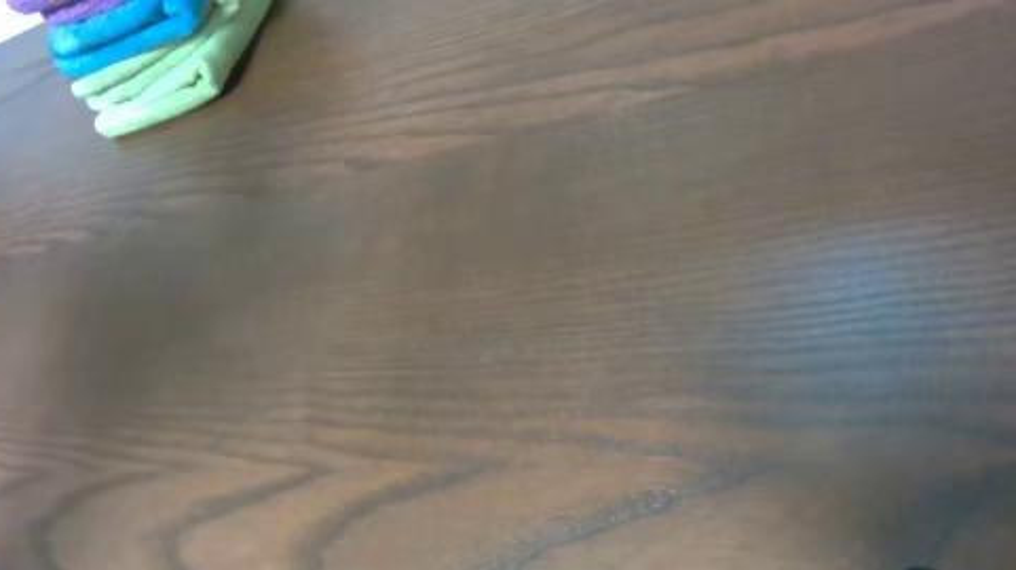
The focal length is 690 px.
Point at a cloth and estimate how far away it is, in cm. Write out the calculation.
Position in the image: (163, 83)
Opposite edges: (170, 44), (202, 101)
Size in pixels = √((202 − 170)² + (101 − 44)²) = 65 px
Physical size ≈ 4.5 cm
Distance from the camera = focal length × physical size ÷ size in pixels = 690 × 4.5 ÷ 65 = 47.8 cm
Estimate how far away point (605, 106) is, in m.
0.333
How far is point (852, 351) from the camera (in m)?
0.236
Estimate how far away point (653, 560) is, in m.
0.236
